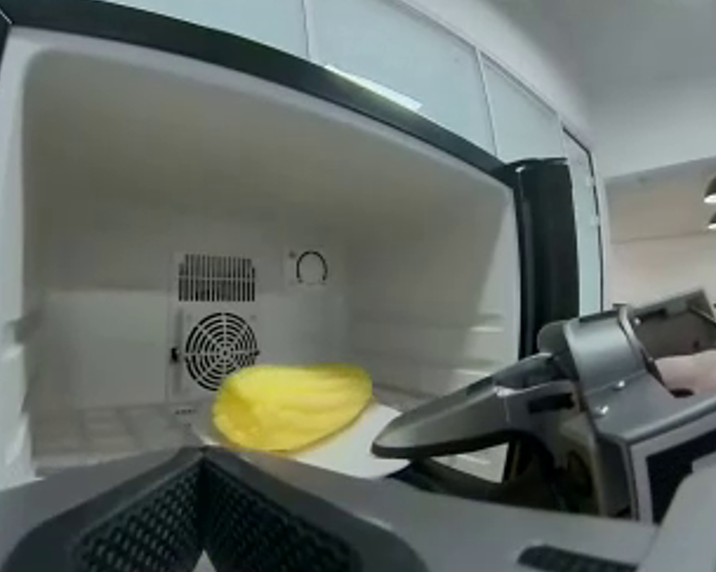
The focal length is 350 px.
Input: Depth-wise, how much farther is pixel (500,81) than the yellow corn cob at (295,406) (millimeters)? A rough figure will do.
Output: Approximately 1652 mm.
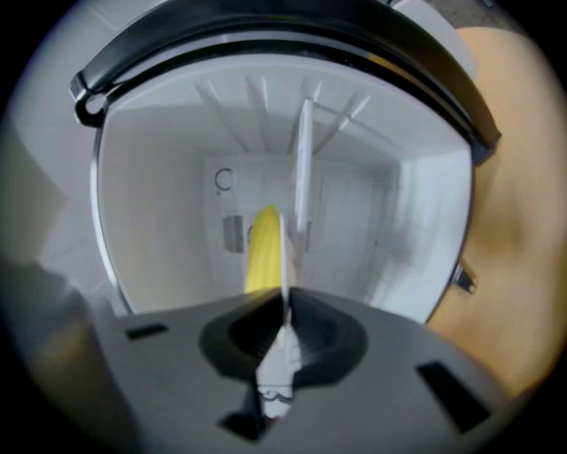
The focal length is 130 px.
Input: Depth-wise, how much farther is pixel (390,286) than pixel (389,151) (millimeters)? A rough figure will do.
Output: Approximately 51 mm.
